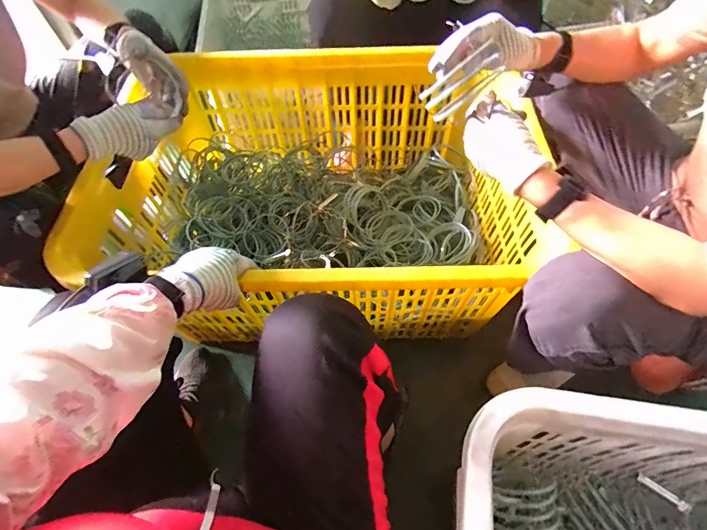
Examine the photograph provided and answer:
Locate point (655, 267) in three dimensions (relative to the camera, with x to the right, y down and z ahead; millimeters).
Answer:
(342, 2, 435)

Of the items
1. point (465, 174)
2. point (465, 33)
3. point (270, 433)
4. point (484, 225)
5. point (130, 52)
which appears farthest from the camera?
point (465, 174)

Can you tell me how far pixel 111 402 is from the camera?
1.196ft

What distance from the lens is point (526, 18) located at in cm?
82.3

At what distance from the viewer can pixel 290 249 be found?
35.04 inches

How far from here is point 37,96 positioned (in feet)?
2.915

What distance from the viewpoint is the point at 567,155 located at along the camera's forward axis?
2.372 feet

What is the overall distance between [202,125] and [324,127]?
1.035ft

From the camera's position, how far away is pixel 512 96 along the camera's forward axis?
0.641 m

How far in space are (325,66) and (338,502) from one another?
868 millimetres

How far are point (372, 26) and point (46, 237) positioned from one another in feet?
2.693

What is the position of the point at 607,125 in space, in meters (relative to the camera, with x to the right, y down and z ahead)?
(0.450, -0.247, 0.681)

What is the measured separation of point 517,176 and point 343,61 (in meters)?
0.588

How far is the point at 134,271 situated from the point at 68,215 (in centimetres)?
31.7

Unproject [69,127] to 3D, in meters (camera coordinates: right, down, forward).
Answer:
(-0.455, -0.220, 0.615)

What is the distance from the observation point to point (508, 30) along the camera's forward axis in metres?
0.544

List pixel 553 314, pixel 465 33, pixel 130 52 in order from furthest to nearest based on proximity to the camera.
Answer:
pixel 130 52
pixel 465 33
pixel 553 314

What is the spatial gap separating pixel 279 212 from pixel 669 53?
0.797m

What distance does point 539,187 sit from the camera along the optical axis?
18.29 inches

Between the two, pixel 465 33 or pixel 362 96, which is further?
pixel 362 96

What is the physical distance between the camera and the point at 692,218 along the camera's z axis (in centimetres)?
58.5

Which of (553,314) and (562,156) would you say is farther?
(562,156)

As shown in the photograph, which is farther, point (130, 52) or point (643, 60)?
point (130, 52)
